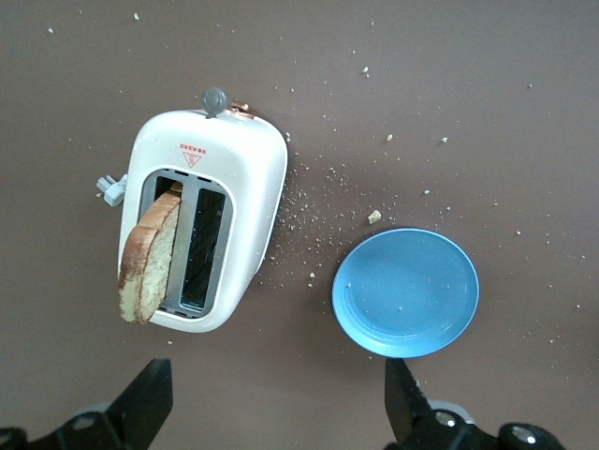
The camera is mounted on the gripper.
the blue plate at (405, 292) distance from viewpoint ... 20.2 in.
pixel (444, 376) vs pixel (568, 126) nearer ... Pixel (568, 126).
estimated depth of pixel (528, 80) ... 16.6 in.
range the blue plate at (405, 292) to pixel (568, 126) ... 11.3 in.
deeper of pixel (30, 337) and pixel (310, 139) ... Pixel (30, 337).
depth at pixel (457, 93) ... 17.1 in.
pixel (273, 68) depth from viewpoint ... 17.4 in.
